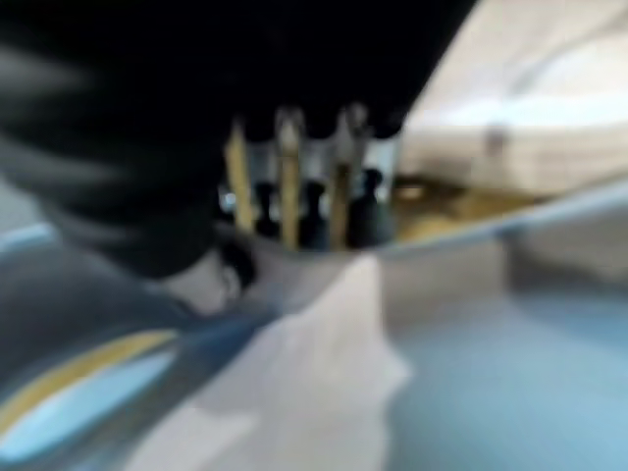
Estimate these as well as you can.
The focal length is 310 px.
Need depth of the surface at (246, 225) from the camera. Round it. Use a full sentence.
Looking through the camera, the surface at (246, 225) is about 11 centimeters away.
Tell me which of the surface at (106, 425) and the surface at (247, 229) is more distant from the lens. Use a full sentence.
Checking the surface at (106, 425) against the surface at (247, 229), the farther from the camera turns out to be the surface at (106, 425).
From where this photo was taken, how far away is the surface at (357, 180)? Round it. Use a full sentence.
From where the picture was taken, the surface at (357, 180) is about 11 centimeters away.
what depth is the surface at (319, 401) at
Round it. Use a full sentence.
The z-distance from the camera to the surface at (319, 401) is 13 centimeters.
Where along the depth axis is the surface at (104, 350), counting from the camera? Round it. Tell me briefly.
The depth at the surface at (104, 350) is 14 centimeters.
